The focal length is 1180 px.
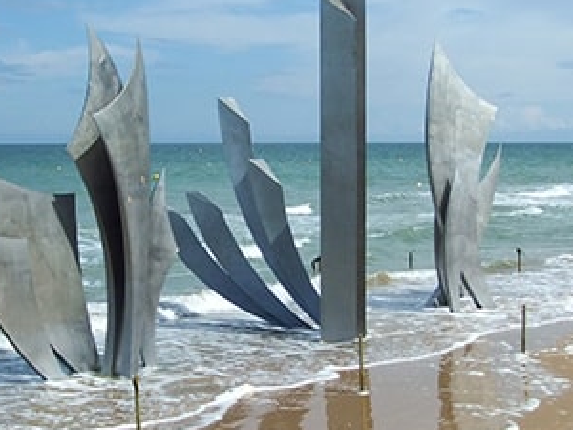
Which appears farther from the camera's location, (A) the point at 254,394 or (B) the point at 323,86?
(B) the point at 323,86

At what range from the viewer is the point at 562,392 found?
13055 millimetres

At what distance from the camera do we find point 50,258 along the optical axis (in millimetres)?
13803

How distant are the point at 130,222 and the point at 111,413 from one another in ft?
8.25

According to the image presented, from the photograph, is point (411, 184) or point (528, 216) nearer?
point (528, 216)

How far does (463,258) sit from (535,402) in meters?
6.57

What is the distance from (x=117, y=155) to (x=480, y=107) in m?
7.48

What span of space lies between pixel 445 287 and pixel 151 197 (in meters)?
6.56

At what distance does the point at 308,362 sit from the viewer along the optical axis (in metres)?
15.0

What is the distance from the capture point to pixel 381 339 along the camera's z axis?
1671cm

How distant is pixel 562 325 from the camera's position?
17.7 m

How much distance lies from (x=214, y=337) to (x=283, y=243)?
5.59 feet

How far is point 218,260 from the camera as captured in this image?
17.9 m

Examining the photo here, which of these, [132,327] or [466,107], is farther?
[466,107]

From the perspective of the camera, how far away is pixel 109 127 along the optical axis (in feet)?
43.0

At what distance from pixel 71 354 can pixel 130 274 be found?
1205mm

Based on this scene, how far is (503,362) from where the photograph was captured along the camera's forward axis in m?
14.9

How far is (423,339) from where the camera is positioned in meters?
16.7

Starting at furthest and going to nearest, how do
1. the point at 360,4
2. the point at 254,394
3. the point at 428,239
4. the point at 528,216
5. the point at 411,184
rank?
the point at 411,184 > the point at 528,216 > the point at 428,239 > the point at 360,4 > the point at 254,394

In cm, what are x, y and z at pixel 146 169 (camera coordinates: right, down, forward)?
(-165, -54, 1381)

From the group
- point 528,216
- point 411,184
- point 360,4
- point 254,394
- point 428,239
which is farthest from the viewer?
point 411,184

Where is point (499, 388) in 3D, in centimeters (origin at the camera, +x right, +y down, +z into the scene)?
(241, 197, 1336)

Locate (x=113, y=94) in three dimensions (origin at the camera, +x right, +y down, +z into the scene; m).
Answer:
(-2.01, -1.40, 13.64)
